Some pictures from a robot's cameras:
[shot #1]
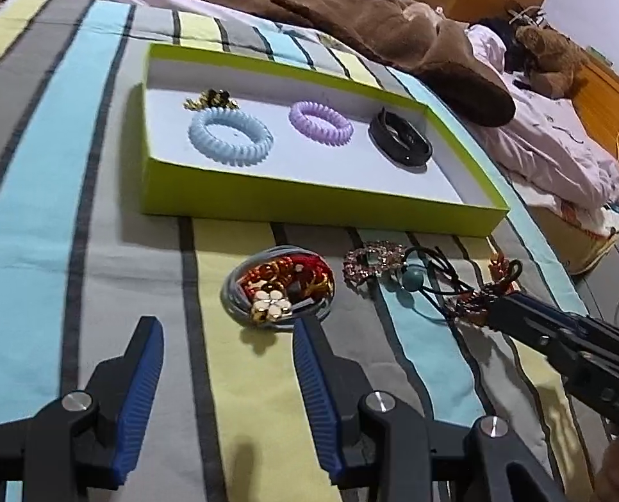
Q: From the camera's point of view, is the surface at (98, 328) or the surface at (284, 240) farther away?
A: the surface at (284, 240)
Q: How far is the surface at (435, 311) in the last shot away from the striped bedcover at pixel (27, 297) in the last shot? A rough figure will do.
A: ~9 inches
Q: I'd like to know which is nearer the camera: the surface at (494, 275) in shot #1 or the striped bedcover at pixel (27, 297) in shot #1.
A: the striped bedcover at pixel (27, 297) in shot #1
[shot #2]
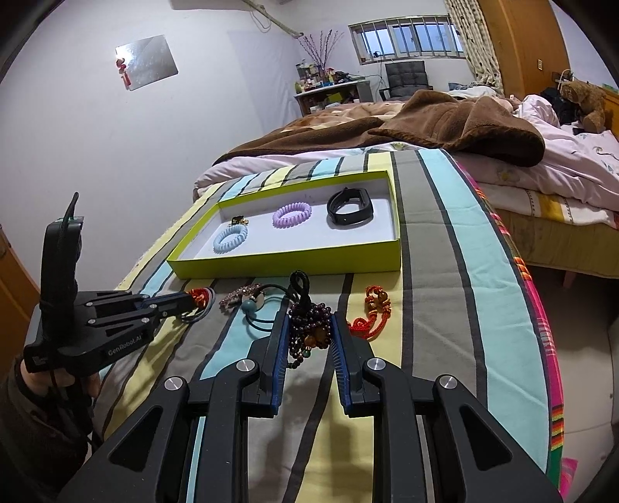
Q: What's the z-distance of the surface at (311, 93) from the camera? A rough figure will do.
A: ~86 inches
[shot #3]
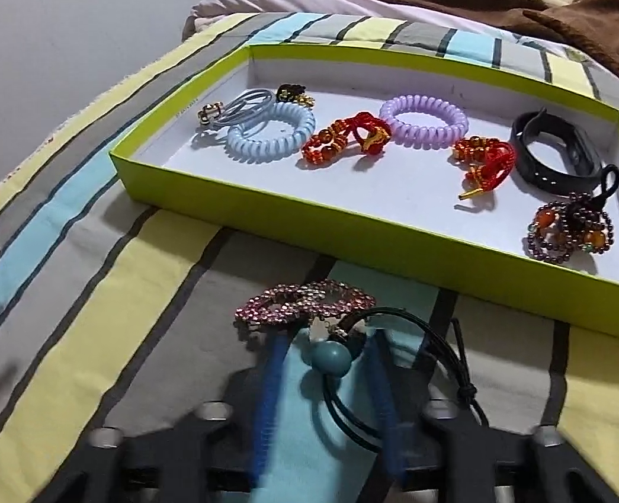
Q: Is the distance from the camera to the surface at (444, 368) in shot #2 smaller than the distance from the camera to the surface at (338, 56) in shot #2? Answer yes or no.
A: yes
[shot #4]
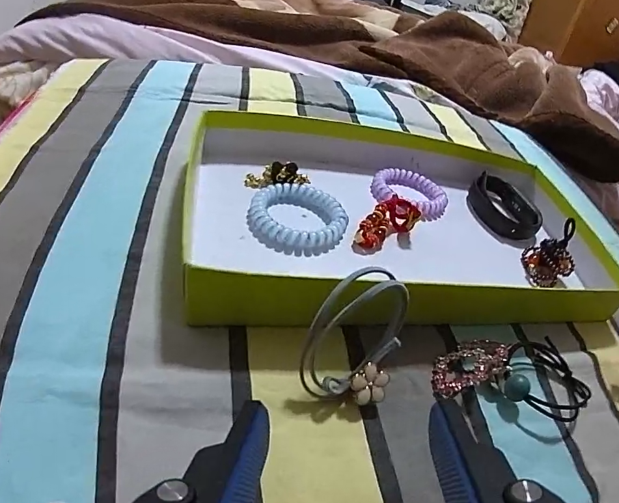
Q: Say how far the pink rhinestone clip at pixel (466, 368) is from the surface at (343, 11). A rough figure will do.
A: ~45 inches
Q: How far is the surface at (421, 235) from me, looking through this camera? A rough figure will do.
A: ~10 inches
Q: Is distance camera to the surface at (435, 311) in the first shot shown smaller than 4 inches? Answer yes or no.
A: no
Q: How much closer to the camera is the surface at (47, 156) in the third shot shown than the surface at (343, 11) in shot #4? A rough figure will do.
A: 32 inches
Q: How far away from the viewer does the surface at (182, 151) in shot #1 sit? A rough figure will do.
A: ~9 inches
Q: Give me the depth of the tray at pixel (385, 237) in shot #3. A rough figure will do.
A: ~5 inches
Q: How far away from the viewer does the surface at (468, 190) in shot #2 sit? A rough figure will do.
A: ~10 inches
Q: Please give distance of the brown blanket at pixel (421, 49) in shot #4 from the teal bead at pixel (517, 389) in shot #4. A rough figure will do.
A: ~29 inches
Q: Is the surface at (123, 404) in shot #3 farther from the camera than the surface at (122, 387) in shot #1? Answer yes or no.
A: yes
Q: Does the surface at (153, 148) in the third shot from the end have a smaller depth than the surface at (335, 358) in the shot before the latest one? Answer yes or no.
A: no
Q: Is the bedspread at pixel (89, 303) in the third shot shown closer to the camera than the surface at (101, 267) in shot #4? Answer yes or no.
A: yes
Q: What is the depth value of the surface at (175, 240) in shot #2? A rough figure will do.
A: ~16 inches
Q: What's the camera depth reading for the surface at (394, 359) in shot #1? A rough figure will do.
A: ~8 inches
